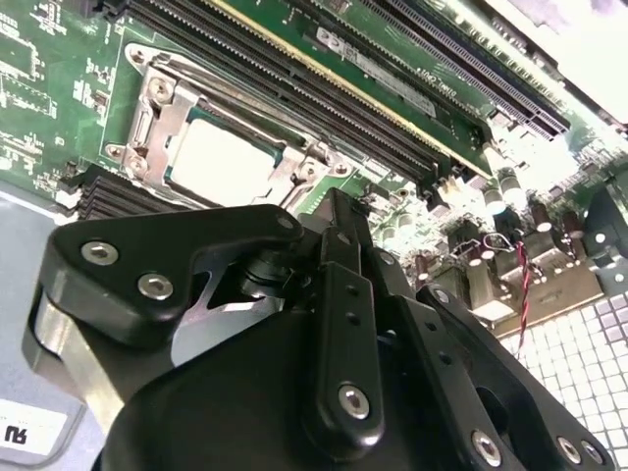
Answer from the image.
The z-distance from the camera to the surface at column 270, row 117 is 0.16 m.
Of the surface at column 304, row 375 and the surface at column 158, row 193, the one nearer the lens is the surface at column 304, row 375.
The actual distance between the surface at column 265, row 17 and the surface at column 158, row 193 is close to 0.12 m.
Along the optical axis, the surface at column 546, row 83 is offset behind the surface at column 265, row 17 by 0.03 m.
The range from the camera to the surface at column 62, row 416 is 0.17 m.
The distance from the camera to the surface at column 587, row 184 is 0.17 m.
